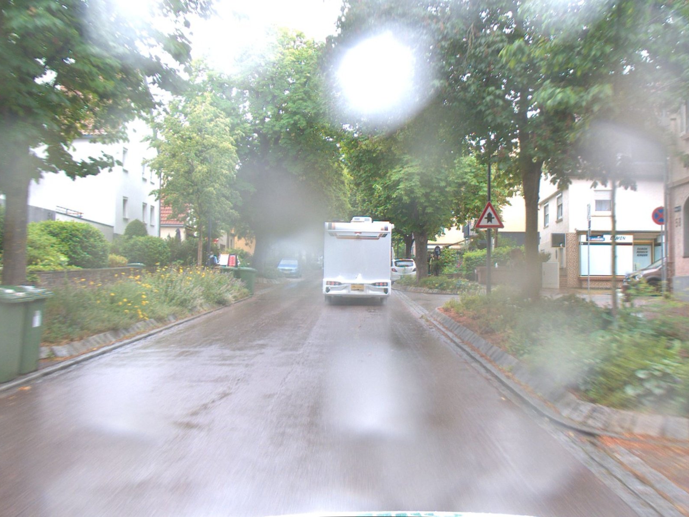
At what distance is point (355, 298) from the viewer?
2241cm

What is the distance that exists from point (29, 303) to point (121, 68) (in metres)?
4.06

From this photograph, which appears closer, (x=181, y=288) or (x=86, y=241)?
(x=181, y=288)

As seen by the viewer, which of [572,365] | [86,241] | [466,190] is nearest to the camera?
[572,365]

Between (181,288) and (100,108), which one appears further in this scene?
(181,288)

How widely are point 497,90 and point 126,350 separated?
294 inches

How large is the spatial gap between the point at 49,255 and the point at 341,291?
924cm

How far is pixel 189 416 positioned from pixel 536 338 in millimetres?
5320

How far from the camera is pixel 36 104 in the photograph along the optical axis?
31.4 ft

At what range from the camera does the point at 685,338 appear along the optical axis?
707 cm

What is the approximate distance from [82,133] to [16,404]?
6.74 metres

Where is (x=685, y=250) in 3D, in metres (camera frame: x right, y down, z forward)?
(10.16, -0.21, 20.31)

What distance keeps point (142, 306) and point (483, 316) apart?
7.29 m

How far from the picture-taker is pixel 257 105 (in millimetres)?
37872

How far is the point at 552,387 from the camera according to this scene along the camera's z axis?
7.68 m

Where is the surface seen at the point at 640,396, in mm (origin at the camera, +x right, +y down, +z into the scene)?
(2725, 1206, 6298)

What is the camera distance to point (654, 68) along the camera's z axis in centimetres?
910

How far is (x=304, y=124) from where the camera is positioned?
34.8 meters

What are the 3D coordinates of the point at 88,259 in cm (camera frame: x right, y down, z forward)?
(-901, 2, 2487)

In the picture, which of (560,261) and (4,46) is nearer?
(4,46)

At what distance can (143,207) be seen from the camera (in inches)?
1677

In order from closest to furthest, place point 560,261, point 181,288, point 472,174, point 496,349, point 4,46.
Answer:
point 4,46 → point 496,349 → point 181,288 → point 472,174 → point 560,261

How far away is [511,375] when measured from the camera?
8931mm
